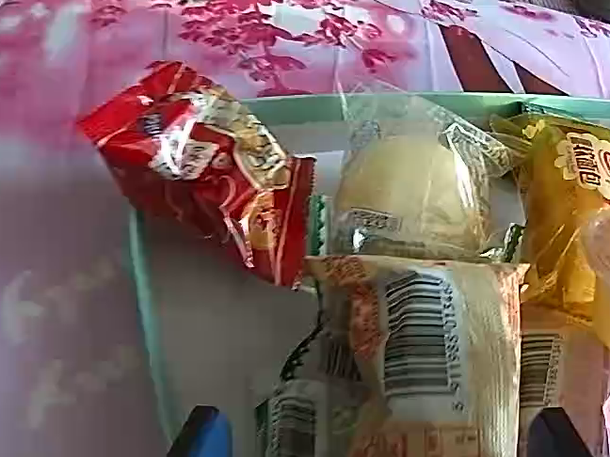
1. When adding a border on one side to centre the barcode, which side is left without a border, left or right?
(1) right
(2) left
(2) left
2. Would choosing the barcode be an error if the request was for whichever of the barcode and the red packet near (200,170) is further right in the image?
(1) yes
(2) no
(2) no
3. Sweeping your eyes across from the right edge, would the red packet near (200,170) be seen after or before the midpoint?
(1) after
(2) before
(1) after
